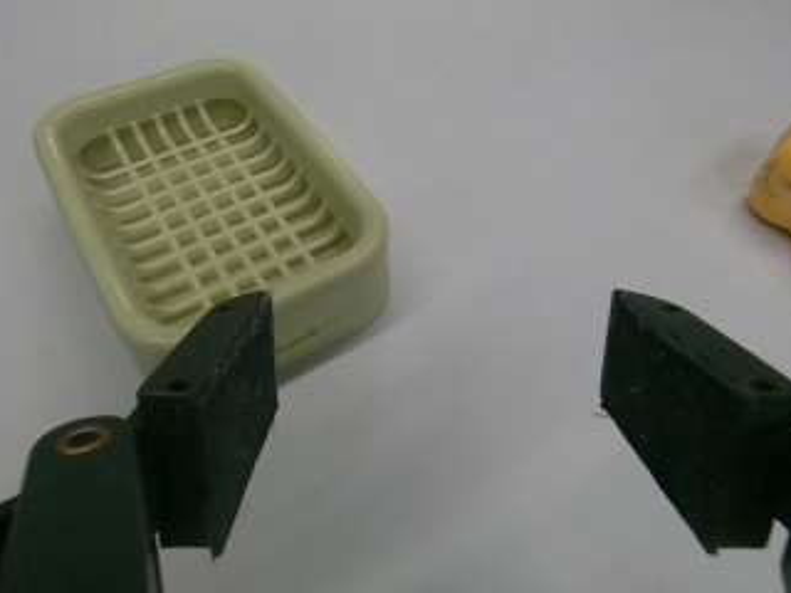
Jaw opening for the soap dish at pixel (218,206)? -> 8.2 centimeters
From the camera, how far is the soap dish at pixel (218,206)? -> 19.0 centimeters
